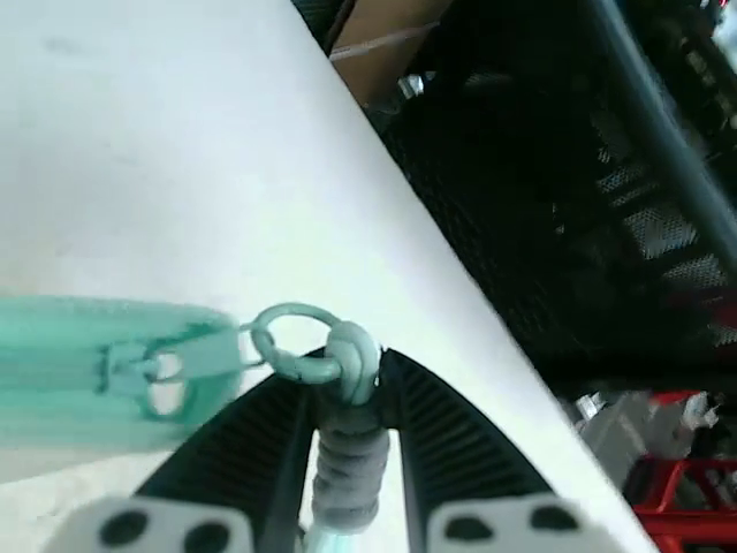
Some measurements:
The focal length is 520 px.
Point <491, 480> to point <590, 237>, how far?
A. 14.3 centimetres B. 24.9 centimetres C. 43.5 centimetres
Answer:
C.
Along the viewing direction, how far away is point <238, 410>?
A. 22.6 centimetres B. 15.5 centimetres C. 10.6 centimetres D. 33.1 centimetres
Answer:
C.
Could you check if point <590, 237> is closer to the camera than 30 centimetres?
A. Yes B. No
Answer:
B.
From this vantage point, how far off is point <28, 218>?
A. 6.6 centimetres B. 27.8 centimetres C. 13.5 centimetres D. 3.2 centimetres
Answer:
B.
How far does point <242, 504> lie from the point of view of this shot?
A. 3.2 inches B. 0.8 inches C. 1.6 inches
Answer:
A.
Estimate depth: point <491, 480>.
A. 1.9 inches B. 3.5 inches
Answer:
B.
